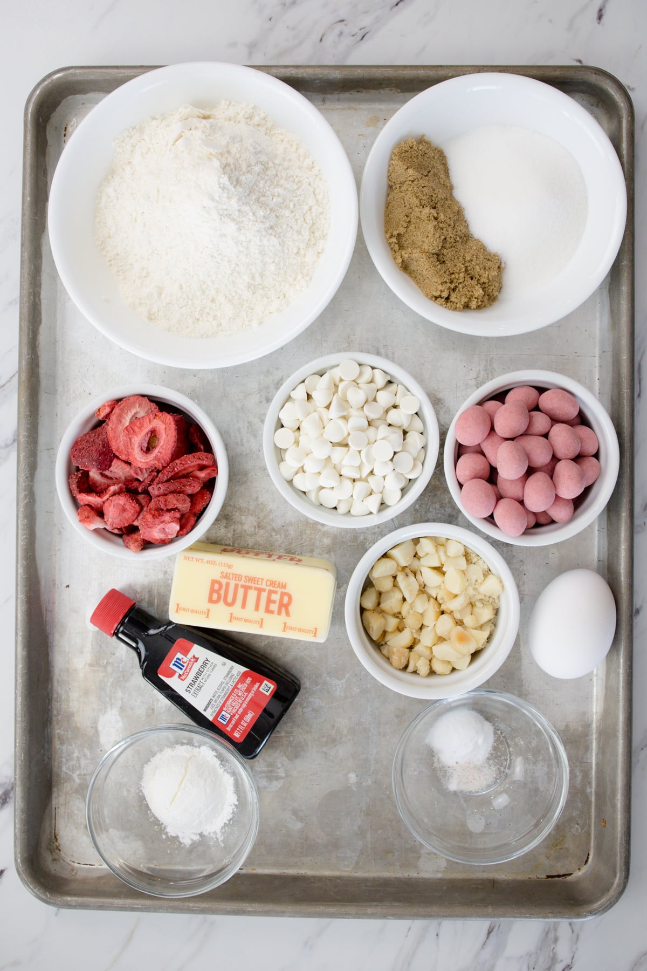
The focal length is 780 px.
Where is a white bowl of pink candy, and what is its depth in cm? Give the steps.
Location: (531, 457)
Edge pixels: (473, 524), (590, 393)
Span in pixels = sqrt((590 - 473)^2 + (524 - 393)^2) = 176 px
Actual span ≈ 8.8 cm
Depth = focal length * actual span / span in pixels = 780 * 8.8 / 176 = 39.0 cm
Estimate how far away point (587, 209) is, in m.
0.407
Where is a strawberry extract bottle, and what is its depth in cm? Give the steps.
Location: (202, 673)
Edge pixels: (98, 605), (279, 722)
Span in pixels = sqrt((279 - 98)^2 + (722 - 605)^2) = 216 px
Actual span ≈ 11.2 cm
Depth = focal length * actual span / span in pixels = 780 * 11.2 / 216 = 40.4 cm
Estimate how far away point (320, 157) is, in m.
0.401
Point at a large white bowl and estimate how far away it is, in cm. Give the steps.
Location: (97, 164)
Edge pixels: (71, 295), (321, 115)
Span in pixels = sqrt((321 - 71)^2 + (295 - 115)^2) = 308 px
Actual span ≈ 15.6 cm
Depth = focal length * actual span / span in pixels = 780 * 15.6 / 308 = 39.5 cm
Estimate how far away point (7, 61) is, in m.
0.441
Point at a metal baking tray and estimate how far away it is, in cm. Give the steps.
Location: (336, 701)
Edge pixels: (272, 72), (353, 911)
Span in pixels = sqrt((353 - 272)^2 + (911 - 72)^2) = 843 px
Actual span ≈ 46.6 cm
Depth = focal length * actual span / span in pixels = 780 * 46.6 / 843 = 43.1 cm
